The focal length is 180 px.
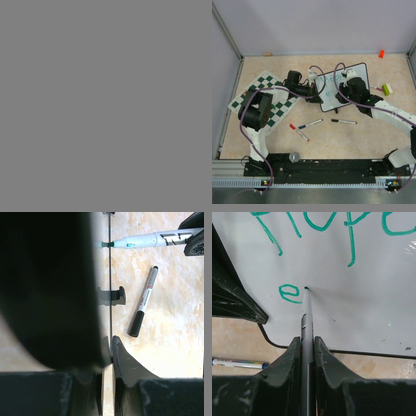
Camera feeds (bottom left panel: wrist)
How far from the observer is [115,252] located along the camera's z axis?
0.27 meters

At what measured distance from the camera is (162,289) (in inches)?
12.94

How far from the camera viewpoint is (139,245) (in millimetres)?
124

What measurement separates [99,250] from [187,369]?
257mm

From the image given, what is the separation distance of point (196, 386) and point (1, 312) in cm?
17.2

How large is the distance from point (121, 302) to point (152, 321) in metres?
0.09

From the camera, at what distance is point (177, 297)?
0.35m

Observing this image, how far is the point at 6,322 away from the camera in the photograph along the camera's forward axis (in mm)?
167

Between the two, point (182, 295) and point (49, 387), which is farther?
point (182, 295)

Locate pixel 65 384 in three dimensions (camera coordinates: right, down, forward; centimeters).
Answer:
(-0.7, 1.3, 3.4)

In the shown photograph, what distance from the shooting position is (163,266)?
34.5 cm

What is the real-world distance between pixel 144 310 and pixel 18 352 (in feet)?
0.58

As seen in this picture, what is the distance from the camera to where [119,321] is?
250 millimetres

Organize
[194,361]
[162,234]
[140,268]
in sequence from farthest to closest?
1. [194,361]
2. [140,268]
3. [162,234]

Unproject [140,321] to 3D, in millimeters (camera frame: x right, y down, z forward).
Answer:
(55, 11, 262)

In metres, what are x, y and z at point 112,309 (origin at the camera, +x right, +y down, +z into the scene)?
(0.014, -0.006, 0.246)

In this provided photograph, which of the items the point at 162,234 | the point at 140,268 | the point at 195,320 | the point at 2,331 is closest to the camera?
the point at 162,234

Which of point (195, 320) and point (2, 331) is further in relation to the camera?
point (195, 320)

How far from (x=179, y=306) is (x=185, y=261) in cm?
12.1

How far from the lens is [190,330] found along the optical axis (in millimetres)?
361

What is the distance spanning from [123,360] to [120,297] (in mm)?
131

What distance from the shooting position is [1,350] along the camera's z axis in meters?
0.16

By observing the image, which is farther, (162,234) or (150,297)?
(150,297)
